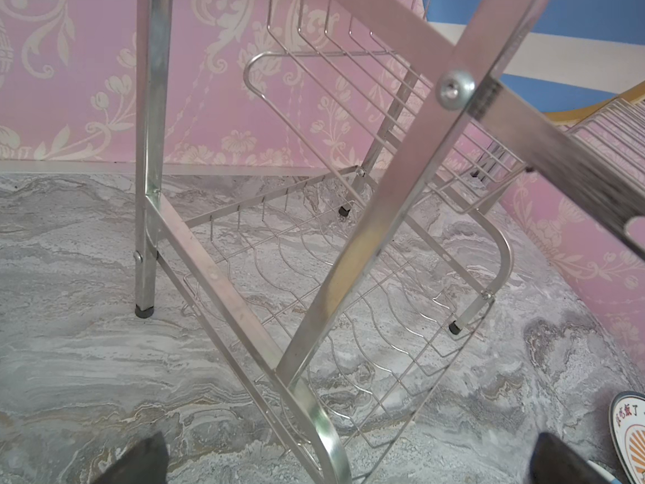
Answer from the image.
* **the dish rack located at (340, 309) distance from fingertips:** 7.7 cm
